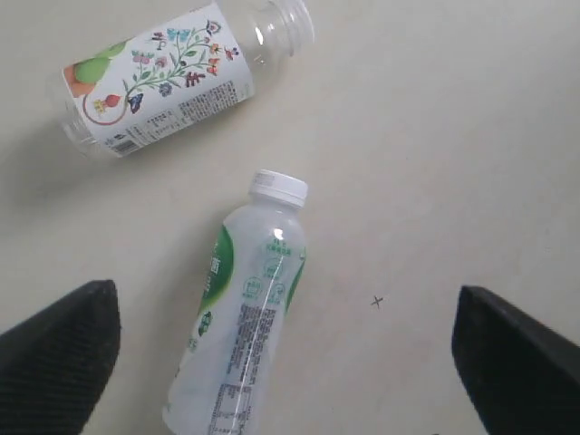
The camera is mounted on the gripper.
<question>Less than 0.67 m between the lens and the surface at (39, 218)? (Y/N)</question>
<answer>Y.</answer>
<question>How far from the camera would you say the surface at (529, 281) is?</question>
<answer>Approximately 0.350 m.</answer>
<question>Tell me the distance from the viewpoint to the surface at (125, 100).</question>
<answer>Approximately 0.282 m.</answer>
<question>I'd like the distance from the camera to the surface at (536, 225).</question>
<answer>Approximately 0.354 m.</answer>
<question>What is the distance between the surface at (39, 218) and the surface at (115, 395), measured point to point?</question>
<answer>Approximately 0.143 m.</answer>
